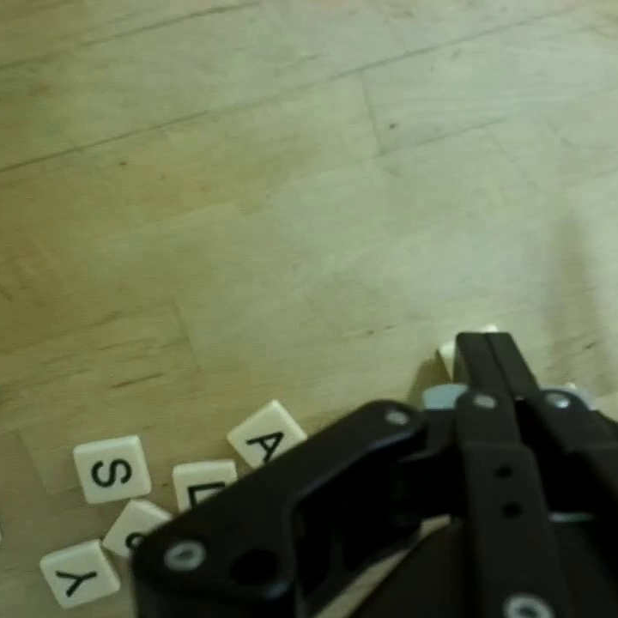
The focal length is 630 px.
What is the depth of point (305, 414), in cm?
19.4
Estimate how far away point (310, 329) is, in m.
0.187
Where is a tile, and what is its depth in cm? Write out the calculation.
Location: (112, 469)
Edge pixels: (78, 476), (146, 463)
Size in the image = sqrt((146 - 78)^2 + (476 - 463)^2) = 69 px
Physical size ≈ 2.0 cm
Depth = focal length * physical size / size in the image = 630 * 2.0 / 69 = 18.3 cm
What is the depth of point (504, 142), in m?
0.179
